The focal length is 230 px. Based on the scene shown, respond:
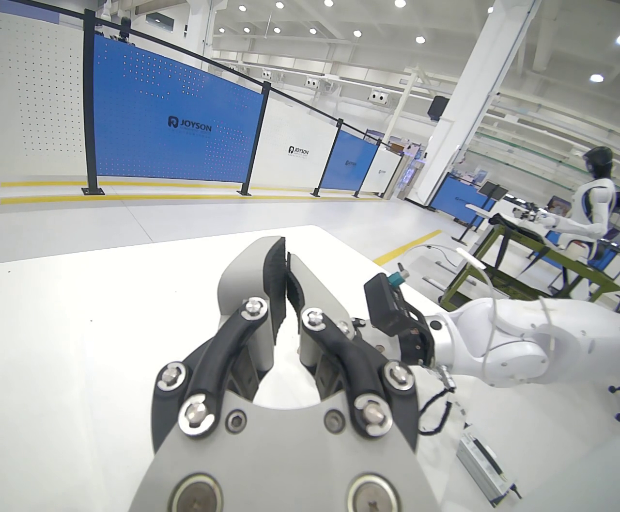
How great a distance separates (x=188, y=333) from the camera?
1.063ft

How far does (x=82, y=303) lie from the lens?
306 millimetres

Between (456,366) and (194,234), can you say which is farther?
(194,234)

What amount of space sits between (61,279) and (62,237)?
49.83 inches

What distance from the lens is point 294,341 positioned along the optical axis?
37.6 cm

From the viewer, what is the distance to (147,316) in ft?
1.07

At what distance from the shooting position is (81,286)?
0.33 meters

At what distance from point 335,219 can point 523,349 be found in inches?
109.37

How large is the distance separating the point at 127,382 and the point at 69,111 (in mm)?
1952

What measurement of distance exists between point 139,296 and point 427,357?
414 millimetres

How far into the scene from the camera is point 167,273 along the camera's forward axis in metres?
0.41

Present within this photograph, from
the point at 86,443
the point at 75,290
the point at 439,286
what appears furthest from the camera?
the point at 439,286

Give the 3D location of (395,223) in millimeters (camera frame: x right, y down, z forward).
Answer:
(1658, -573, 3728)

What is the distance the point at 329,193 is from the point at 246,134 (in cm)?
199.0

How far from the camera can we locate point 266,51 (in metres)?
5.62

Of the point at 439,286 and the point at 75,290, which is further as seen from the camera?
the point at 439,286

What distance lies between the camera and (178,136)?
74.30 inches

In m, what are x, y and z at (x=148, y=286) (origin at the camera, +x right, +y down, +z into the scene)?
(-0.236, 0.045, 0.371)

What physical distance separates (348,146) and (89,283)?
3.92 metres

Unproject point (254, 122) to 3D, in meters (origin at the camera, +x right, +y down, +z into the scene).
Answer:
(-0.393, -1.375, 2.314)

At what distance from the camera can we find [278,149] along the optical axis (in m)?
2.74

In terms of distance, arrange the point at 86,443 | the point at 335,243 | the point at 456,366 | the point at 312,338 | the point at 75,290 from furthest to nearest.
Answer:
the point at 335,243, the point at 75,290, the point at 456,366, the point at 86,443, the point at 312,338

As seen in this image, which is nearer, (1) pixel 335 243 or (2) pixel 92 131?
(1) pixel 335 243
